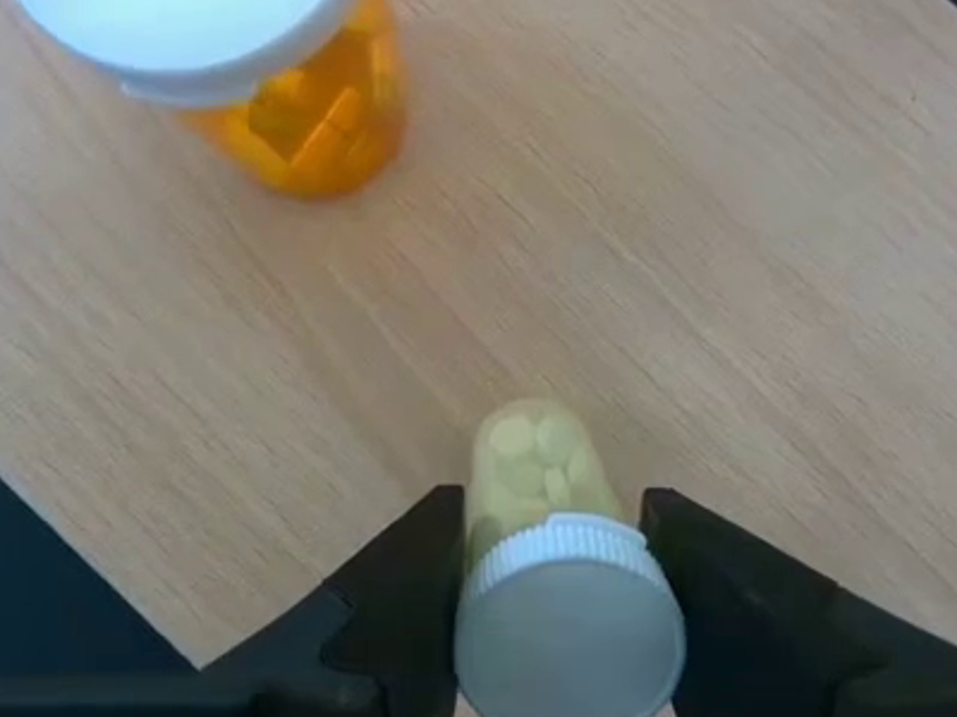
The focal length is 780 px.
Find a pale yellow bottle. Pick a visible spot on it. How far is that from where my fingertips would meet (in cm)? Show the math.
Where the fingertips would meet: at (557, 520), depth ≈ 11.0 cm
Pale yellow bottle: at (570, 627), depth ≈ 8.3 cm
Forward = object depth - fingertip depth = 8.3 - 11.0 = -2.7 cm
Right of the fingertips ≈ -0.1 cm
Down from the fingertips ≈ 0.7 cm
Straight-line distance = √(forward² + right² + down²) = √((-2.7)² + (-0.1)² + 0.7²) = 2.8 cm
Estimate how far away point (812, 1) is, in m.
0.17
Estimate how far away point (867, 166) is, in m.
0.17
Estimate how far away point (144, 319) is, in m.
0.17
